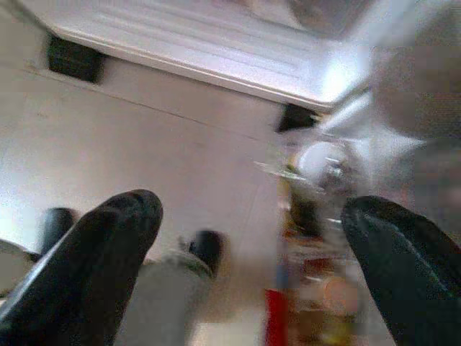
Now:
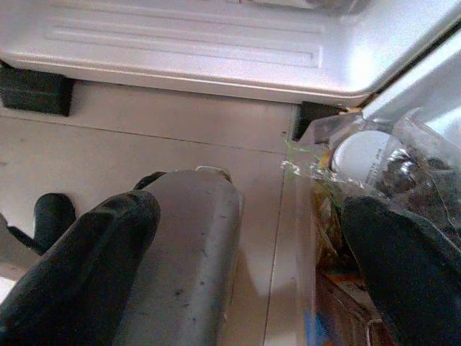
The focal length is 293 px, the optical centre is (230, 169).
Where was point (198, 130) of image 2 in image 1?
[201, 111]
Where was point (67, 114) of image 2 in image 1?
[97, 83]
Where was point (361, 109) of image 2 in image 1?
[329, 115]
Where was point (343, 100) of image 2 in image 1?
[316, 106]
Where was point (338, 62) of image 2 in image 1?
[316, 76]
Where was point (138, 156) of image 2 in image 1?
[150, 125]
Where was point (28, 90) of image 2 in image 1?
[67, 58]
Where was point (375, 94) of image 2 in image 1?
[339, 105]
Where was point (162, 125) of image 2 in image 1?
[173, 103]
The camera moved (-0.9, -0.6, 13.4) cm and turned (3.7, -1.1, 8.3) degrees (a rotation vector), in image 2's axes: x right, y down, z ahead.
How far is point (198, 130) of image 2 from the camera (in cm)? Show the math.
Same point in image 1: (201, 111)
Lens distortion: small
Corrected for the turn = (201, 111) rotated by (-3.7, 1.1, -8.3) degrees = (200, 135)
Shift in y = 135 - 130 = 5 px, too small to triangulate
Depth by eye ≈ 51.9 cm
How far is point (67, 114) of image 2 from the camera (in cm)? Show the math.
Same point in image 1: (97, 83)
Lens distortion: small
Corrected for the turn = (97, 83) rotated by (-3.7, 1.1, -8.3) degrees = (96, 123)
Shift in x = 96 - 67 = 29 px
Pixels from centre = 96 - 230 = -134 px
Depth = (focal length * move right - pixels from centre * move ahead) / shift = (293 * (-0.9) - (-134) * 13.4) / 29 = (-263.7 - (-1795.6)) / 29 = 1531.9 / 29 = 52.8 cm
